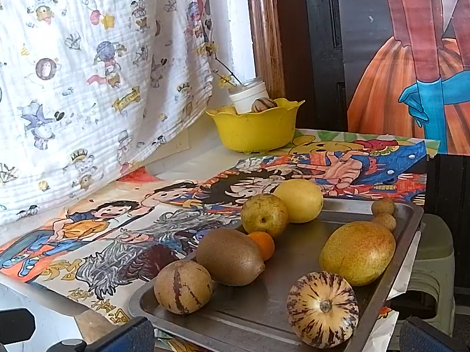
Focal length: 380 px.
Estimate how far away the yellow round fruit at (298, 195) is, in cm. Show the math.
Physical size ≈ 5.5 cm
Edge pixels: (289, 179), (313, 219)
Apparent size = √((313 - 289)² + (219 - 179)²) = 47 px
Depth = focal length × physical size / apparent size = 380 × 5.5 / 47 = 44.5 cm
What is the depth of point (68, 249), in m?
0.434
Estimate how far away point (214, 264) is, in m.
0.334
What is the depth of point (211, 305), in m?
0.323
